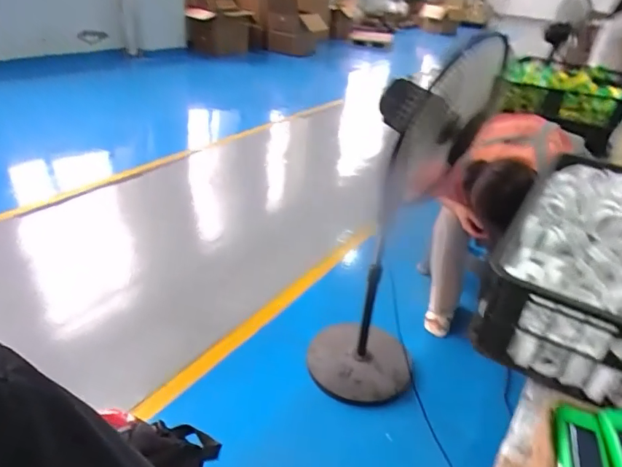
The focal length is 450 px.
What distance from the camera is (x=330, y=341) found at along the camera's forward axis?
5.522 feet

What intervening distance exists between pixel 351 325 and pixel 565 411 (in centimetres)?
135.9

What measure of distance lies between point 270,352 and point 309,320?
187mm

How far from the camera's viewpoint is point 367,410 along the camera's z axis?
1459 mm

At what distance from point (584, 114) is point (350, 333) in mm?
1465

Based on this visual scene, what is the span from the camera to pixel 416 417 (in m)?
1.383

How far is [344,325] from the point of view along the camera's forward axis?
70.80 inches

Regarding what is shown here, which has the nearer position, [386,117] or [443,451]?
[386,117]

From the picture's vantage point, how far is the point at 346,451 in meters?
1.441

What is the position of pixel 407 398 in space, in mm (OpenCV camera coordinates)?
(303, 519, 1429)

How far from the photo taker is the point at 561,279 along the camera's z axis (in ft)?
2.343

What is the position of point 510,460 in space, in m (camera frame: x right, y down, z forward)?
(0.218, 0.249, 0.498)

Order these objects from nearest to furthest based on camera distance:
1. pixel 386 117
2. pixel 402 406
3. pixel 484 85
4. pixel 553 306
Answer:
pixel 553 306 < pixel 484 85 < pixel 386 117 < pixel 402 406

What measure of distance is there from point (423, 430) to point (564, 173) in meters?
0.844

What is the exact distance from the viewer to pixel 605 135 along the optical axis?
204.0 cm

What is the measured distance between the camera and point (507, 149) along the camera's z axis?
1318mm

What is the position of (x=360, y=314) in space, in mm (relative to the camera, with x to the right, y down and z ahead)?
(198, 324, 1829)

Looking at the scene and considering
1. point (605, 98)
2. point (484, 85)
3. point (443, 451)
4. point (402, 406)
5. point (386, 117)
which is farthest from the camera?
point (605, 98)

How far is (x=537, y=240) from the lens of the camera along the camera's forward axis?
0.811m

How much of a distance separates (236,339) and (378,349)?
1.669ft

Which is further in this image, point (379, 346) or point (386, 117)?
point (379, 346)

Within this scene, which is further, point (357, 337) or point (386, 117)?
point (357, 337)

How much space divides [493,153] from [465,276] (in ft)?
2.265
